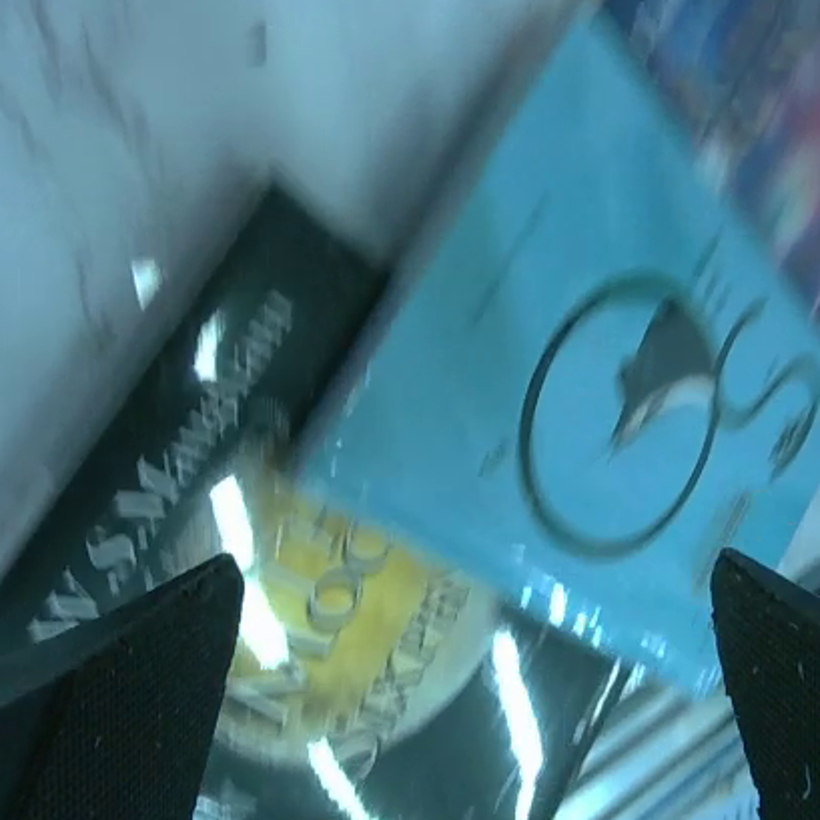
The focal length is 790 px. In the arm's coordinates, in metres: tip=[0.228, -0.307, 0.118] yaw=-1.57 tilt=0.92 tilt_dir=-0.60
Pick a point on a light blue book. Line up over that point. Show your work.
Light blue book: pixel (598, 399)
Spot straight below the gripper: (327, 507)
Gap right in the picture ≈ 0.091 m
Gap up in the picture ≈ 0.023 m
Picture right, in the arm's axes = (cos(yaw), sin(yaw)) = (cos(-1.57), sin(-1.57)) = (0.001, -1.000)
Picture up, in the arm's axes = (-sin(yaw), cos(yaw)) = (1.000, 0.001)
Move = gap right · picture right + gap up · picture up = 0.091 · (0.001, -1.000) + 0.023 · (1.000, 0.001) = (0.023, -0.091) m
Target = tip + move = (0.228, -0.307) + (0.023, -0.091) = (0.251, -0.398) m
Distance to move = √(0.023² + (-0.091)²) = 0.094 m
Lined up before the move (within 0.02 m)? 0.094 ≥ 0.02, so no
